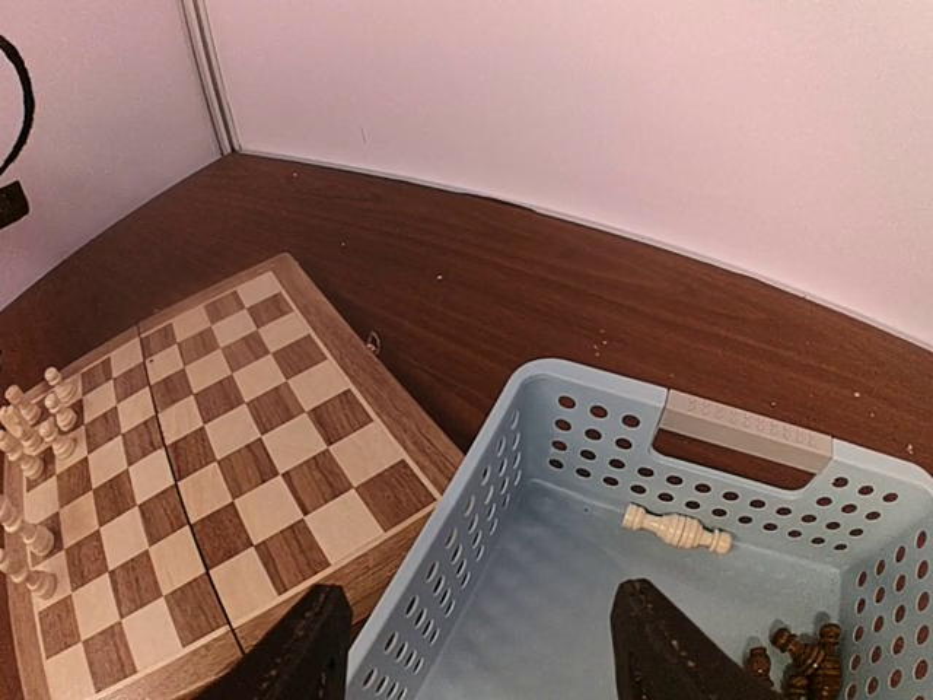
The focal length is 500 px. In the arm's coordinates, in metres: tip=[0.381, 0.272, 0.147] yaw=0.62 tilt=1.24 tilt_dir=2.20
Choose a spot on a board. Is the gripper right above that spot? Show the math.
Board: pixel (254, 463)
Going straight down, the gripper lands at: (498, 691)
Offset right in the image ≈ -0.128 m
Offset up in the image ≈ 0.110 m
Image right, in the arm's axes = (cos(yaw), sin(yaw)) = (cos(0.62), sin(0.62)) = (0.814, 0.581)
Image up, in the arm's axes = (-sin(yaw), cos(yaw)) = (-0.581, 0.814)
Move = offset right · image right + offset up · image up = -0.128 · (0.814, 0.581) + 0.110 · (-0.581, 0.814) = (-0.168, 0.015) m
New position = tip + move = (0.381, 0.272) + (-0.168, 0.015) = (0.213, 0.287) m
Length of the move = √((-0.168)² + 0.015²) = 0.169 m
Lined up (within 0.02 m)? 0.169 ≥ 0.02, so no
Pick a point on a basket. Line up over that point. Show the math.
Basket: pixel (493, 608)
Going straight down, the gripper lands at: (498, 691)
Offset right in the image ≈ -0.001 m
Offset up in the image ≈ 0.041 m
Image right, in the arm's axes = (cos(yaw), sin(yaw)) = (cos(0.62), sin(0.62)) = (0.814, 0.581)
Image up, in the arm's axes = (-sin(yaw), cos(yaw)) = (-0.581, 0.814)
Move = offset right · image right + offset up · image up = -0.001 · (0.814, 0.581) + 0.041 · (-0.581, 0.814) = (-0.025, 0.033) m
New position = tip + move = (0.381, 0.272) + (-0.025, 0.033) = (0.356, 0.305) m
Length of the move = √((-0.025)² + 0.033²) = 0.041 m
Lined up to begin with (within 0.02 m)? 0.041 ≥ 0.02, so no
